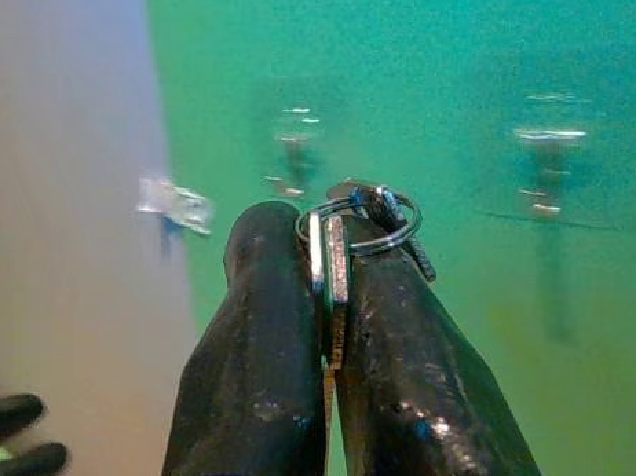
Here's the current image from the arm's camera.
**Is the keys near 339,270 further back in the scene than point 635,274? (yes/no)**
no

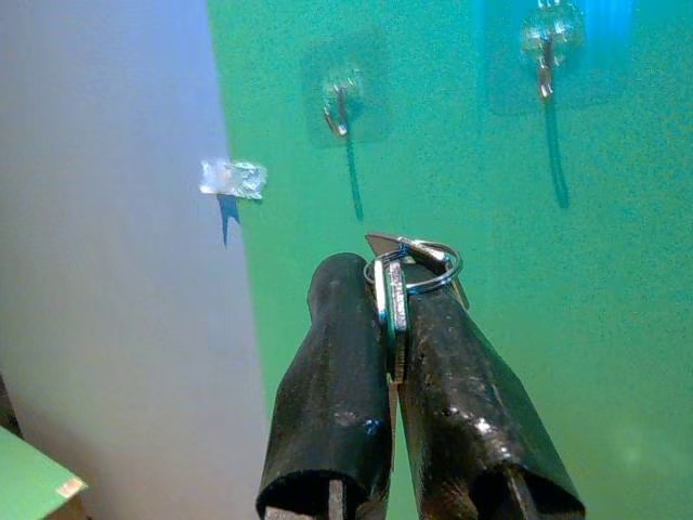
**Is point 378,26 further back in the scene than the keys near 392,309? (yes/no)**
yes

